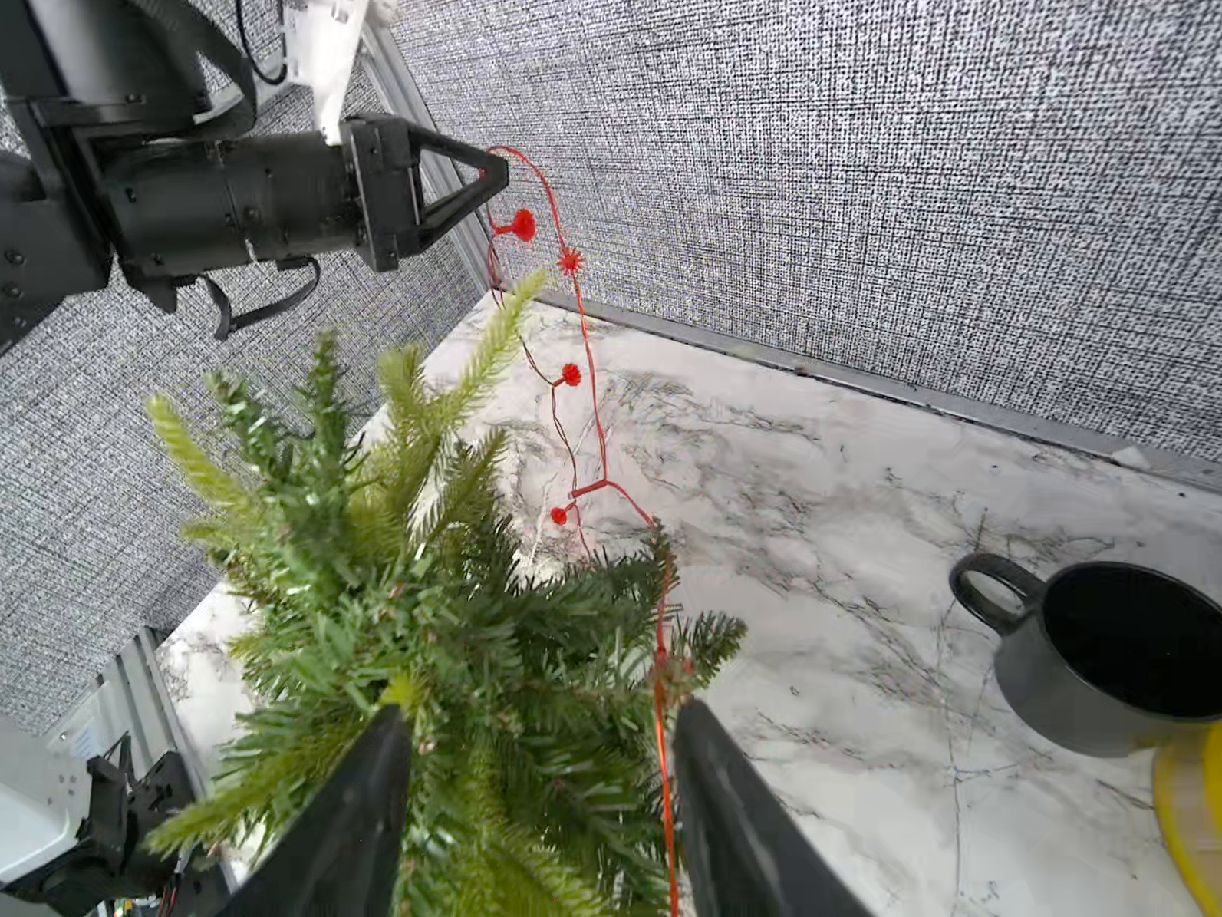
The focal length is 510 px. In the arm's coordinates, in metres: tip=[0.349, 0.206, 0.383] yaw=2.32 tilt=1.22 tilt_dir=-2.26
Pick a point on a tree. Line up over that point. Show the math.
Tree: pixel (362, 541)
Going straight down, the gripper lands at: (726, 886)
Offset right in the picture ≈ -0.080 m
Offset up in the picture ≈ 0.071 m
Picture right, in the arm's axes = (cos(yaw), sin(yaw)) = (cos(2.32), sin(2.32)) = (-0.681, 0.732)
Picture up, in the arm's axes = (-sin(yaw), cos(yaw)) = (-0.732, -0.681)
Move = offset right * picture right + offset up * picture up = -0.080 * (-0.681, 0.732) + 0.071 * (-0.732, -0.681) = (0.003, -0.107) m
Target = tip + move = (0.349, 0.206) + (0.003, -0.107) = (0.352, 0.099) m
Distance to move = sqrt(0.003^2 + (-0.107)^2) = 0.107 m
Lined up to begin with (within 0.02 m)? 0.107 >= 0.02, so no
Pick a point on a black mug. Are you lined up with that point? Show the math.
Black mug: pixel (1124, 662)
Going straight down, the gripper lands at: (726, 886)
Offset right in the picture ≈ 0.266 m
Offset up in the picture ≈ 0.097 m
Picture right, in the arm's axes = (cos(yaw), sin(yaw)) = (cos(2.32), sin(2.32)) = (-0.681, 0.732)
Picture up, in the arm's axes = (-sin(yaw), cos(yaw)) = (-0.732, -0.681)
Move = offset right * picture right + offset up * picture up = 0.266 * (-0.681, 0.732) + 0.097 * (-0.732, -0.681) = (-0.252, 0.129) m
Target = tip + move = (0.349, 0.206) + (-0.252, 0.129) = (0.097, 0.335) m
Distance to move = sqrt((-0.252)^2 + 0.129^2) = 0.283 m
Lined up (within 0.02 m)? 0.283 >= 0.02, so no
